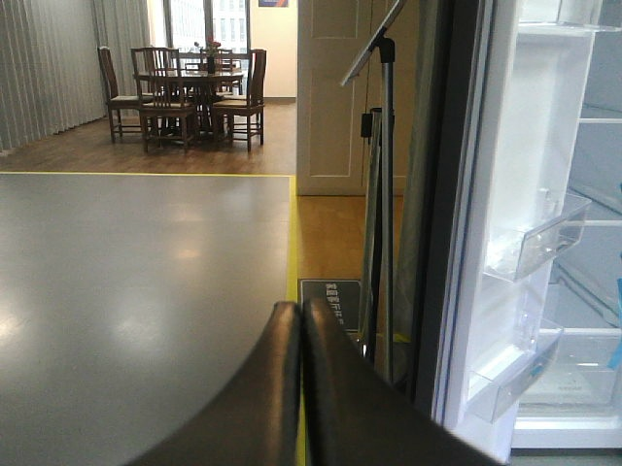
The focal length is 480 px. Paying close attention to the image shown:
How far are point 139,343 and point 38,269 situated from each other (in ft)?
3.06

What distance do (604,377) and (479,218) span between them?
2.772ft

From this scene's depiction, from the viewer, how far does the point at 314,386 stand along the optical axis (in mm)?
86

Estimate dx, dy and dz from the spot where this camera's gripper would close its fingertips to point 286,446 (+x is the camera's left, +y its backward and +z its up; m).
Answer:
(0.002, 0.058, 0.000)

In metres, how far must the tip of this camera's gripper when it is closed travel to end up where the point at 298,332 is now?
0.02

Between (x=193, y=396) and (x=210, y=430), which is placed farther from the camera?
(x=193, y=396)

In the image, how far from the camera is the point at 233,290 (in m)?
2.18

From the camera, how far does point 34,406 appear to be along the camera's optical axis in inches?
57.73

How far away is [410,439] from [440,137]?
28.79 inches

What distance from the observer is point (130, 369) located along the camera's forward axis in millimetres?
1637

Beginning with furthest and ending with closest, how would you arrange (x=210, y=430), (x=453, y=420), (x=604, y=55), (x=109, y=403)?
(x=109, y=403)
(x=604, y=55)
(x=453, y=420)
(x=210, y=430)

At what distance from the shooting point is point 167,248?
104.06 inches

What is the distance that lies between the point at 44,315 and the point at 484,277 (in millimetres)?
1802

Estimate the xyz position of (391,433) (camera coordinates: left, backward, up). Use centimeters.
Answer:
(-1.2, -6.4, -3.0)

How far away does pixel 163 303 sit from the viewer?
6.786 ft

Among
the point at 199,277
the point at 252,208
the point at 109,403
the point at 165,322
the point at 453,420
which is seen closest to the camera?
the point at 453,420

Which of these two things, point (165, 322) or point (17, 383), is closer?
point (17, 383)

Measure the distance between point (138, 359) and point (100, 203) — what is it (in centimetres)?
197.8

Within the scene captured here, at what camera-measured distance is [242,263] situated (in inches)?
96.28

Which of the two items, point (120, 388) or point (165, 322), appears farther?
point (165, 322)

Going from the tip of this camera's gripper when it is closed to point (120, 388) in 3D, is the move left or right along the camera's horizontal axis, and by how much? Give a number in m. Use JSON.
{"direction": "left", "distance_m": 0.573}

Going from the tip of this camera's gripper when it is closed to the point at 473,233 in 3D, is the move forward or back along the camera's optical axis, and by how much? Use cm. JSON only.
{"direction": "forward", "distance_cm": 62.8}

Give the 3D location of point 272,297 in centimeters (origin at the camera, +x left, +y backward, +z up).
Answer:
(12.0, -211.5, -38.2)

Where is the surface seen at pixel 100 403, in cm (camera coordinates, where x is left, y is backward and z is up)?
(61.1, -148.3, -59.1)

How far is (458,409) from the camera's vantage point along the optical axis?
2.782 ft

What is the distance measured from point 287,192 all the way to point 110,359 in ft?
7.09

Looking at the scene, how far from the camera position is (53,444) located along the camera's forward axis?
1328mm
